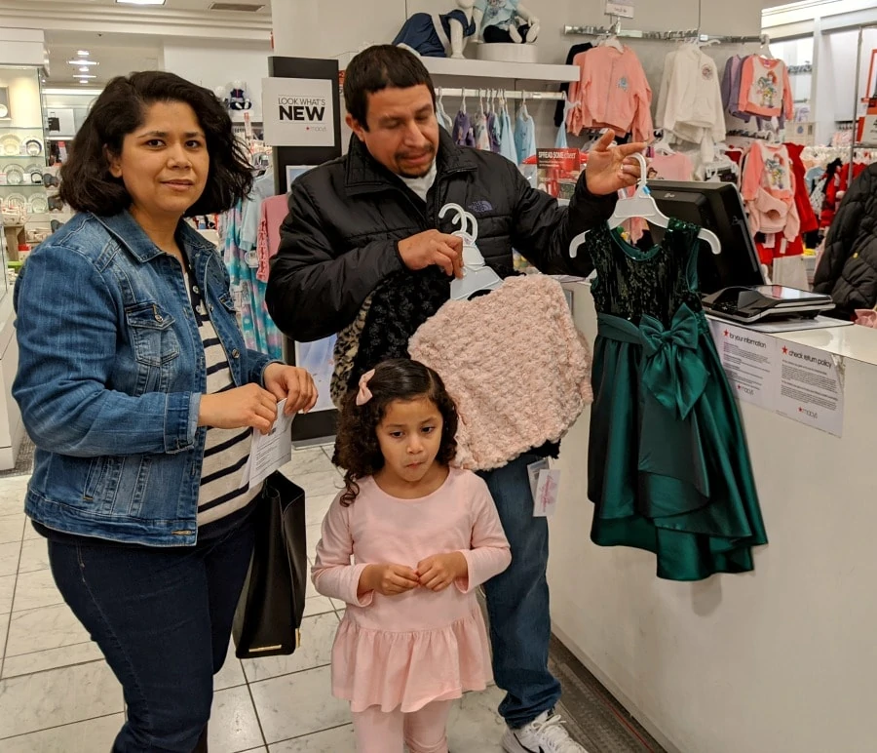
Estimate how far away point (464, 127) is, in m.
4.480
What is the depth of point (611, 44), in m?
4.914
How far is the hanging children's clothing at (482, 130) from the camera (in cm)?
450.4
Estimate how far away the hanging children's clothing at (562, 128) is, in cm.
489.1
